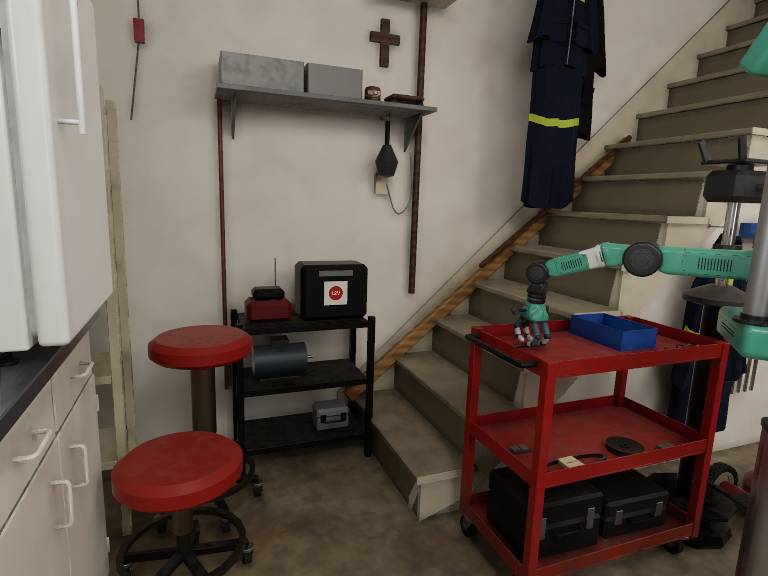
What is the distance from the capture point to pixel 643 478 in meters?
1.800

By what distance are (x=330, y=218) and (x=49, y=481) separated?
1.698 m

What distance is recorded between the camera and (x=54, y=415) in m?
1.038

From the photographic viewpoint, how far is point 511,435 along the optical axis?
171.9 cm

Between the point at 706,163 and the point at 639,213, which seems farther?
the point at 639,213

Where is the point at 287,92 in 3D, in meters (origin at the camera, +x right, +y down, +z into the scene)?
(-0.406, -0.823, 2.027)

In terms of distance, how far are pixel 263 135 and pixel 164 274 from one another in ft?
2.594

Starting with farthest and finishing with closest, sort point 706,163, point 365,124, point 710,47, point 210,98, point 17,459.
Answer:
1. point 710,47
2. point 365,124
3. point 210,98
4. point 706,163
5. point 17,459

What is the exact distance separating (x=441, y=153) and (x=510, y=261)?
29.13 inches

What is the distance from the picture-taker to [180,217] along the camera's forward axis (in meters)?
2.193

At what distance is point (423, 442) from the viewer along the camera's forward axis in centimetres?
212.2

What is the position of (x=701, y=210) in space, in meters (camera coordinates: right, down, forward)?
(1.449, -0.354, 2.197)

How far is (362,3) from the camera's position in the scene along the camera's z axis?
7.591ft

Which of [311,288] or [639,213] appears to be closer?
[311,288]

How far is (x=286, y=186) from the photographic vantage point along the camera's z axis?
2338 mm

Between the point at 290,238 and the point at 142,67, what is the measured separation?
953 mm

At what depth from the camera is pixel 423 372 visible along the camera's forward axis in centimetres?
241.1

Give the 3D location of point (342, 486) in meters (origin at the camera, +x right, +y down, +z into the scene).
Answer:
(-0.183, 0.876, 2.124)

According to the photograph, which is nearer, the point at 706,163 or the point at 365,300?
the point at 706,163

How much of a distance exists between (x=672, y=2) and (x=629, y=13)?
0.355 meters

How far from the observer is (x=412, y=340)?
2643mm

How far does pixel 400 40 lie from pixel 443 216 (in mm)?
916

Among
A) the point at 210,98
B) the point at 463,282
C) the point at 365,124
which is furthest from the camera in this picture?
the point at 463,282
